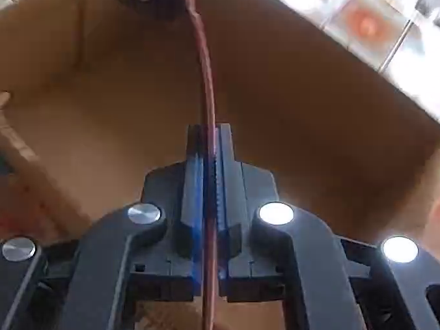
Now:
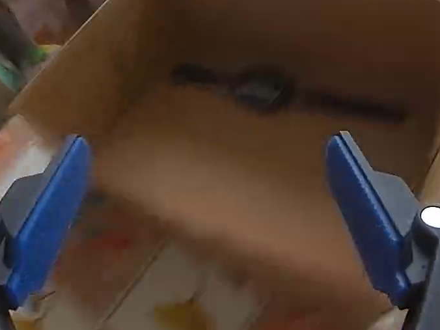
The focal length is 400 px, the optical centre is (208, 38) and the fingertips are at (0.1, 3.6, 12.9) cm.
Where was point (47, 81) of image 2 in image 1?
[4, 19]
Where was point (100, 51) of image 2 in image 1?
[70, 9]
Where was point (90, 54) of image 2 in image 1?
[59, 8]
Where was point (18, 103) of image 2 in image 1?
out of view
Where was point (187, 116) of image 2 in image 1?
[124, 111]
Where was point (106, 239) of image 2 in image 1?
[1, 219]
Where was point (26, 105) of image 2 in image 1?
out of view
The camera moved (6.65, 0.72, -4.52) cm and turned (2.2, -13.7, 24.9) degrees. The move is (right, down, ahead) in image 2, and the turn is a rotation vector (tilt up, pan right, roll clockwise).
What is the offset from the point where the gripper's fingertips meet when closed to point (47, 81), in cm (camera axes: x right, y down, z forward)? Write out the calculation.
Same point in image 1: (4, 19)
Lens distortion: significant, but it mostly cancels in the depth
Corrected for the turn = (4, 19) rotated by (-2.2, 13.7, -24.9) degrees = (123, 96)
Shift in x = 123 - 47 = 76 px
Pixels from centre = 123 - 208 = -85 px
Depth = (focal length · move right - pixels from centre · move ahead) / shift = (400 · 6.65 - (-85) · (-4.52)) / 76 = (2660 - 384.2) / 76 = 2275.8 / 76 = 29.9 cm
Right of the camera ≈ -12.9 cm
Down from the camera ≈ 3.4 cm
Offset = (right, down, depth) - fingertips = (-12.9, 3.4, 29.9) - (0.1, 3.6, 12.9) = (-13.0, -0.2, 17.0) cm
Is that point where the fingertips would close? no
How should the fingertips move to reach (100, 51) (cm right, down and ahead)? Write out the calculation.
Same point in image 1: (70, 9)
Lens distortion: small
Corrected for the turn = (70, 9) rotated by (-2.2, 13.7, -24.9) degrees = (172, 63)
Shift in x = 172 - 100 = 72 px
Pixels from centre = 172 - 208 = -36 px
Depth = (focal length · move right - pixels from centre · move ahead) / shift = (400 · 6.65 - (-36) · (-4.52)) / 72 = (2660 - 162.72) / 72 = 2497.28 / 72 = 34.7 cm
Right of the camera ≈ -9.7 cm
Down from the camera ≈ 1.2 cm
Offset = (right, down, depth) - fingertips = (-9.7, 1.2, 34.7) - (0.1, 3.6, 12.9) = (-9.8, -2.4, 21.8) cm
Is that point where the fingertips would close? no
